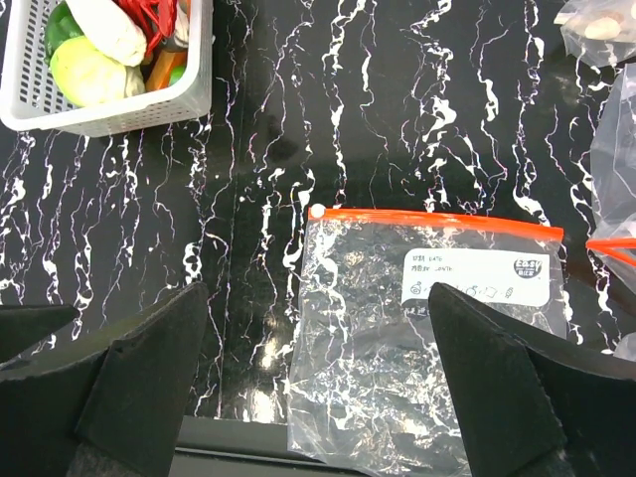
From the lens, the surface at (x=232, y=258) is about 469 mm away.
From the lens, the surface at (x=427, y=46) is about 470 mm away.
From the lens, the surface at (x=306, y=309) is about 436 mm away.
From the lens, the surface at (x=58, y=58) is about 431 mm away.
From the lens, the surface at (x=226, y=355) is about 446 mm away.
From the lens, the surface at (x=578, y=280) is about 381 mm away.
